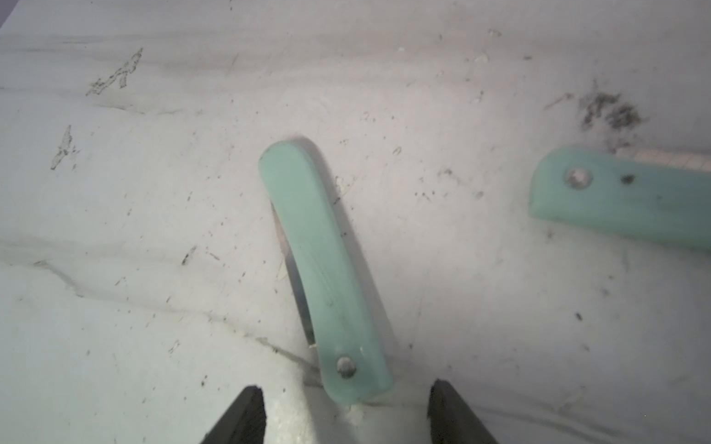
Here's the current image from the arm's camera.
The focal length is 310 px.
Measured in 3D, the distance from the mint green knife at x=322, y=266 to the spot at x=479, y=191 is 6.1 centimetres.
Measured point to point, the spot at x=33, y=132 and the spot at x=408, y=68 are 24.4 centimetres apart.
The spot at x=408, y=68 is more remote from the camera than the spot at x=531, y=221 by 2.7 centimetres.
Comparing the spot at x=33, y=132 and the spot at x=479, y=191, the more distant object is the spot at x=33, y=132.
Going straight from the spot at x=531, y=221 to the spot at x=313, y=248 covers 7.4 centimetres.
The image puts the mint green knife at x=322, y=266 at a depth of 11.3 centimetres.
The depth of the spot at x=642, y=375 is 8.6 centimetres.
